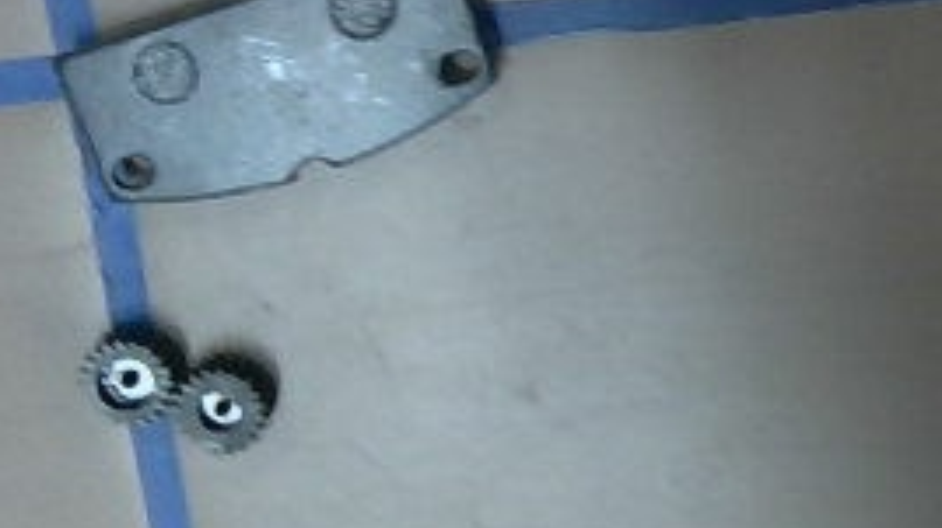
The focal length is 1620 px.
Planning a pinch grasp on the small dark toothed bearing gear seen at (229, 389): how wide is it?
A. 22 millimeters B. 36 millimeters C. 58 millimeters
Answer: A. 22 millimeters
